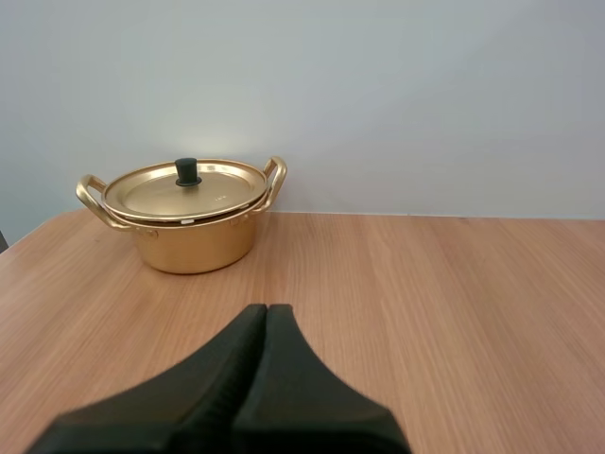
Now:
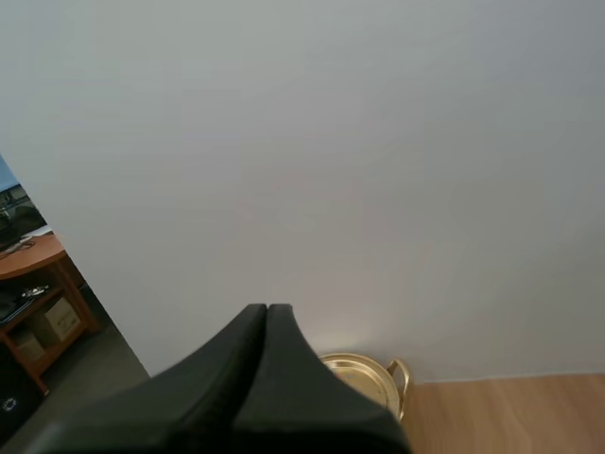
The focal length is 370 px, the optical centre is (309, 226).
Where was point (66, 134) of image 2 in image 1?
out of view
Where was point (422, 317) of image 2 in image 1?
[309, 126]
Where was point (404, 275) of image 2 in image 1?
[298, 64]
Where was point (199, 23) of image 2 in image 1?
out of view
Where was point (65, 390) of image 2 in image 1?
out of view
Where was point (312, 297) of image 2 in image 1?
[192, 76]
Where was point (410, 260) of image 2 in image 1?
[309, 44]
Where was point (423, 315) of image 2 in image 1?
[311, 123]
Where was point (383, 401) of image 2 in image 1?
[249, 188]
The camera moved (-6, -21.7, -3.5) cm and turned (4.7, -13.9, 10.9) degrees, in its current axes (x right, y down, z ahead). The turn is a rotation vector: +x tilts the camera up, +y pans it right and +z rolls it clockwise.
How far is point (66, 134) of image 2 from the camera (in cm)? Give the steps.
Same point in image 1: out of view, so can't triangulate
Estimated depth ≈ 43.0 cm
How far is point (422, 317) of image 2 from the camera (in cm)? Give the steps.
Same point in image 1: (309, 126)
Lens distortion: small
Corrected for the turn = (309, 126) rotated by (-4.7, 13.9, -10.9) degrees = (383, 149)
Shift in y = 149 - 317 = -168 px
Pixels from centre = 149 - 226 = -77 px
Depth = (focal length × move down - pixels from centre × move ahead) / shift = (370 × (-21.7) - (-77) × (-3.5)) / (-168) = (-8029 - 269.5) / (-168) = -8298.5 / (-168) = 49.4 cm
